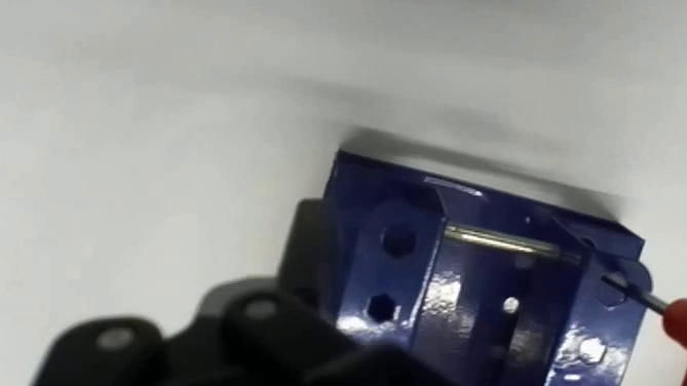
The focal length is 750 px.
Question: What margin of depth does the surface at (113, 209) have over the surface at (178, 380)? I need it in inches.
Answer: 8

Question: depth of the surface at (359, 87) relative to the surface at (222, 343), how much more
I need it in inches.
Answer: 7

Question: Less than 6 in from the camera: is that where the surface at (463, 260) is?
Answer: No.

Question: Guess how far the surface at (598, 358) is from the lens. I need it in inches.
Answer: 10

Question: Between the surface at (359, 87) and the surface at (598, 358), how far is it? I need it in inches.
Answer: 5

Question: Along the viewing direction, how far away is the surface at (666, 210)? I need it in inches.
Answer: 11

